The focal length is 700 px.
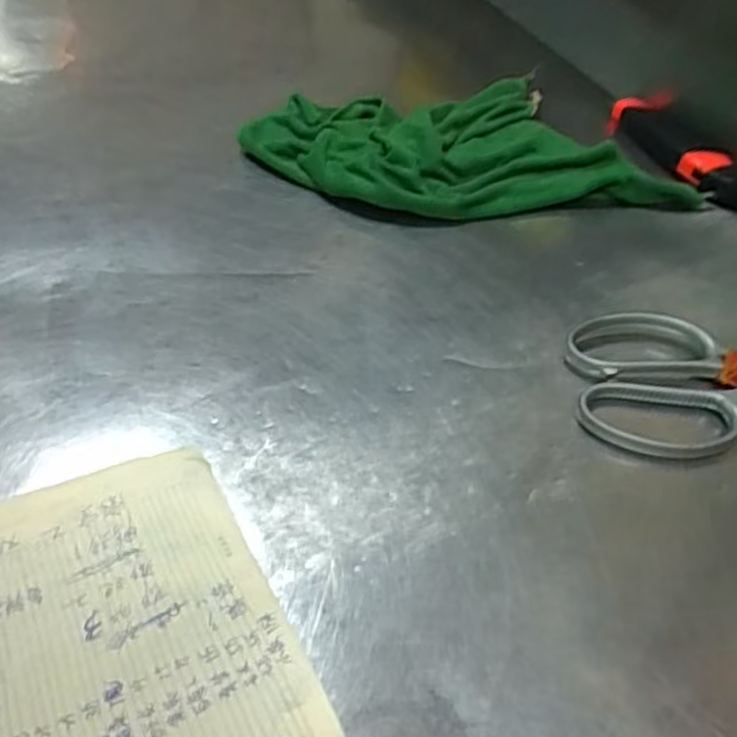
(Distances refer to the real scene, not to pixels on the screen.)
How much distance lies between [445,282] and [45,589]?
294 millimetres

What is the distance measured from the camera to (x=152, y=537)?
0.306m

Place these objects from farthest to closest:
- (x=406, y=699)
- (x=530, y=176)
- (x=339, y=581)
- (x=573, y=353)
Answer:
(x=530, y=176)
(x=573, y=353)
(x=339, y=581)
(x=406, y=699)

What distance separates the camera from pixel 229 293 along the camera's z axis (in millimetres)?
438

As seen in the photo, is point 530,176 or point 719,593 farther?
point 530,176

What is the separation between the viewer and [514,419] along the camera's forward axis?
389 mm

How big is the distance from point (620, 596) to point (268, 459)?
0.581 ft

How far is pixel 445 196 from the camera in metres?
0.511

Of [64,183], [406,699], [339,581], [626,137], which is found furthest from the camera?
[626,137]

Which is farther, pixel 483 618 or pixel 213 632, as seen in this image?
pixel 483 618

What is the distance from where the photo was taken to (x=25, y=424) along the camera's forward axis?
1.157 ft

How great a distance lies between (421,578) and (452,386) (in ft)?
0.398

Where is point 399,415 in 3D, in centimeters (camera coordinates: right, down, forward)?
(1.7, 2.6, 38.2)

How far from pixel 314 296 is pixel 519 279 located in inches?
5.54

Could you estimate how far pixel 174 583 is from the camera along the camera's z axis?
28.9 cm

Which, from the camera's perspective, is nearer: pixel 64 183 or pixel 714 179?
pixel 64 183

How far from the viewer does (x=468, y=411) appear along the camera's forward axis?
0.390 metres

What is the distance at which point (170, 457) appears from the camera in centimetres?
34.2

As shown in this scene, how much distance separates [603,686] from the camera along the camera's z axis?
0.947 ft

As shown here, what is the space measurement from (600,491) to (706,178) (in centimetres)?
32.2

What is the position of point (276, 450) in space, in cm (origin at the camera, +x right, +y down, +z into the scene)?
(-4.7, 4.2, 35.6)

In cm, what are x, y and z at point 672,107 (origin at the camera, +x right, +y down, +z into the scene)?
(27.2, -23.3, 62.5)

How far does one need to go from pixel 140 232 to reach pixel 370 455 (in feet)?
0.752
